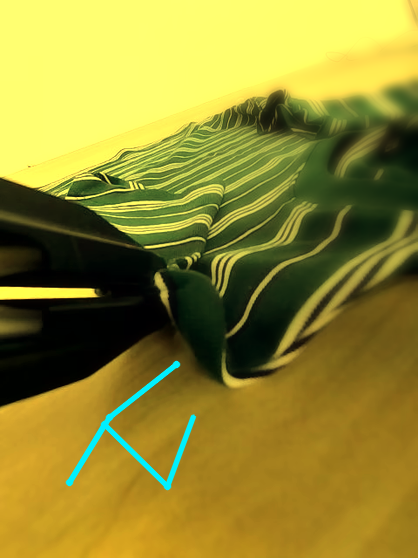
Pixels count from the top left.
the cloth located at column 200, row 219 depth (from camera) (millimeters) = 142
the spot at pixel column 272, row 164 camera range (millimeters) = 185
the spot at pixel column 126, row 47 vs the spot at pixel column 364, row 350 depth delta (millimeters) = 641
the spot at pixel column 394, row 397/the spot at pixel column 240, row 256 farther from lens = spot at pixel column 240, row 256
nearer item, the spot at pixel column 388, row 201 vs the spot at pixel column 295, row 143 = spot at pixel column 388, row 201
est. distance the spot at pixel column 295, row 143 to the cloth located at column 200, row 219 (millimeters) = 123
